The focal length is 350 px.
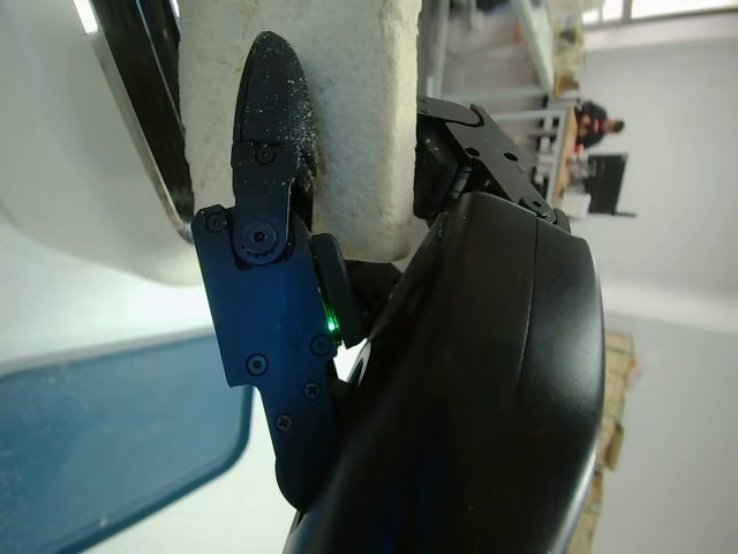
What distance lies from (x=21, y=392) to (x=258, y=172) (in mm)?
301

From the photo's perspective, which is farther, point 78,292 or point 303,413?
point 78,292

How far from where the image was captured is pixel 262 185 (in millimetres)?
77

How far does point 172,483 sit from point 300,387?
397mm

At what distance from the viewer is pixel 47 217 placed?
0.237 meters

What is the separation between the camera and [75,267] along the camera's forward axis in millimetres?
256

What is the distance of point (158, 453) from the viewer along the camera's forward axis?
34.6cm

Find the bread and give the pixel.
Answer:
(347, 104)

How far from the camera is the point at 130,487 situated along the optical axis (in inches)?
13.01

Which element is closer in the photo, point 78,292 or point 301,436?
point 301,436

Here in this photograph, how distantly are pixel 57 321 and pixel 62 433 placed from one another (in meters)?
0.097

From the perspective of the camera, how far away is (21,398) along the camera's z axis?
0.248 m

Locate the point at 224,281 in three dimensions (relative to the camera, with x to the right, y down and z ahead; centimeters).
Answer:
(-2.9, 0.2, 7.6)

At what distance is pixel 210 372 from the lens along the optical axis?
0.377 meters

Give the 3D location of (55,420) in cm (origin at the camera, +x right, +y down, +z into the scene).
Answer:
(-24.0, 11.7, 26.9)

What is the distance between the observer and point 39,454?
0.868 feet

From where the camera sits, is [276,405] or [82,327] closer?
[276,405]
